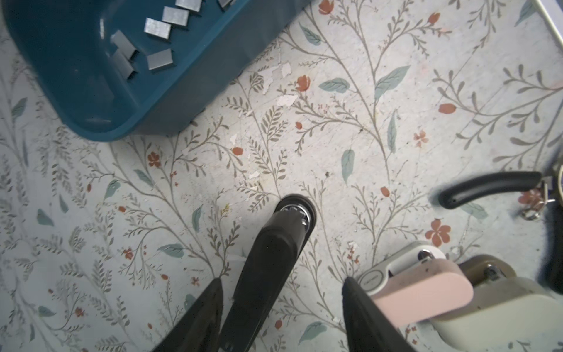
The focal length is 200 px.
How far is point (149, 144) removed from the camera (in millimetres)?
205

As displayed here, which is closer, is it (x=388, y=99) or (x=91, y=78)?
(x=388, y=99)

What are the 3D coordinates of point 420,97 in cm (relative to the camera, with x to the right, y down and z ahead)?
(10.4, -5.5, 14.9)

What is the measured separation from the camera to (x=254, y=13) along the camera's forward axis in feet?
0.391

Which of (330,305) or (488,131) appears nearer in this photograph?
(488,131)

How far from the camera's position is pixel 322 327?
179mm

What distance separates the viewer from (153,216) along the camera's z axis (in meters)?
0.211

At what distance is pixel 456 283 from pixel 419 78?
5.20 inches

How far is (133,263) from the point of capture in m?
0.222

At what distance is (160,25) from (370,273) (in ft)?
0.908

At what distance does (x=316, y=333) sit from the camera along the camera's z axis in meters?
0.180

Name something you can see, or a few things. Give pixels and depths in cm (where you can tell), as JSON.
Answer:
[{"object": "pink-and-white stapler", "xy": [420, 289], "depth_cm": 12.5}, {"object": "black stapler", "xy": [274, 259]}, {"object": "blue tray", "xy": [183, 91], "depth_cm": 13.4}]

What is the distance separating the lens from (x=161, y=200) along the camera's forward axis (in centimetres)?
20.7

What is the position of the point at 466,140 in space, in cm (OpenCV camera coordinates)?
(13.5, -2.4, 14.4)

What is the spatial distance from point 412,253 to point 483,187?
63 millimetres

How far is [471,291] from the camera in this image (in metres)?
0.116

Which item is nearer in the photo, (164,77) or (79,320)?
(164,77)

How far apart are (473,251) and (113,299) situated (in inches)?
14.26
